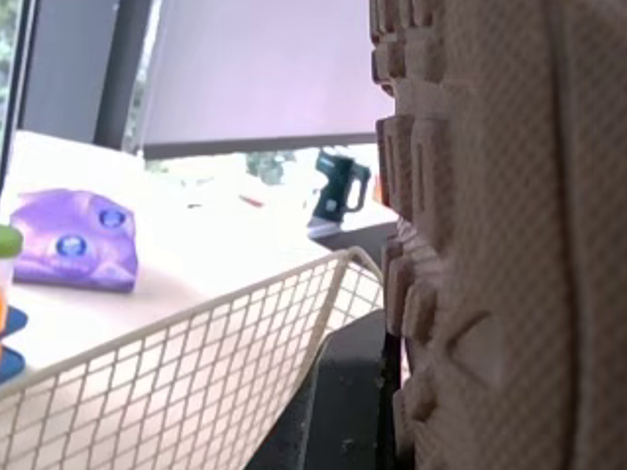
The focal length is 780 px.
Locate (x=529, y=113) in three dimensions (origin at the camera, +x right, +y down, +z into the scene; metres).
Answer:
(0.016, -0.009, 0.056)

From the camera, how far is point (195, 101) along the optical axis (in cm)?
100.7

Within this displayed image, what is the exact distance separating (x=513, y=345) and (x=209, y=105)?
1001mm

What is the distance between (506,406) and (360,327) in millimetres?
35

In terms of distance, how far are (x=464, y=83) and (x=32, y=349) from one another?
576 mm

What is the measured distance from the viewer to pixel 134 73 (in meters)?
0.88

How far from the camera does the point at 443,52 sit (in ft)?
0.22

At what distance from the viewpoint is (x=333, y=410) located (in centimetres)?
7.3

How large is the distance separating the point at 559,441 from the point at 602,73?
0.03 m

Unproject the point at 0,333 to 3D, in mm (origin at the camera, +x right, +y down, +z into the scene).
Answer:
(-184, 59, 483)

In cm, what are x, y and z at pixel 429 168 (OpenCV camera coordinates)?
(1.0, -0.6, 6.7)

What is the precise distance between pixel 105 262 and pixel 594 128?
0.61m

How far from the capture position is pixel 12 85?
0.85 m

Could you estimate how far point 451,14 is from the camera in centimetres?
6.4

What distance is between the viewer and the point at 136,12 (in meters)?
0.86

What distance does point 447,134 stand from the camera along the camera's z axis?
66 mm

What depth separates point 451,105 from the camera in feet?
0.21
